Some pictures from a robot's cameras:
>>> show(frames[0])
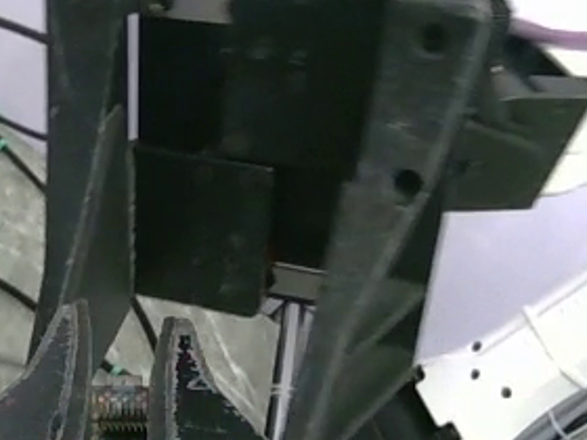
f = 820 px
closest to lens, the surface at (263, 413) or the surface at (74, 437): The surface at (74, 437).
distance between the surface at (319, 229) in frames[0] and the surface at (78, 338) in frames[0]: 120 millimetres.
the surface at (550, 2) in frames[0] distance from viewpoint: 688 millimetres.
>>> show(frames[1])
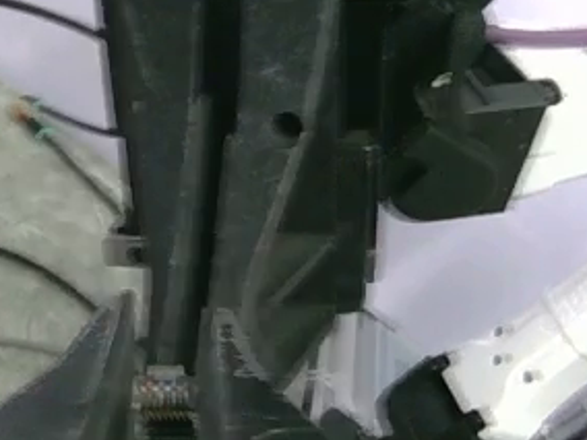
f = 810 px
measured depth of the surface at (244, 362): 112 millimetres.
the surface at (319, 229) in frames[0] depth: 236 millimetres.
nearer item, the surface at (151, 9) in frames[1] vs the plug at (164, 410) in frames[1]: The plug at (164, 410) in frames[1].
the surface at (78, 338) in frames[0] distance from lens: 124 millimetres.
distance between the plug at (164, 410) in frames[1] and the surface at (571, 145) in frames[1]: 250 millimetres.
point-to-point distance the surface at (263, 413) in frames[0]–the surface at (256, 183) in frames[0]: 501 millimetres.
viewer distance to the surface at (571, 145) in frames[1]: 346 millimetres.
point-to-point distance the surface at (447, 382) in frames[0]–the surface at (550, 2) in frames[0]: 331 millimetres.
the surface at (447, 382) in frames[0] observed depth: 535 millimetres.
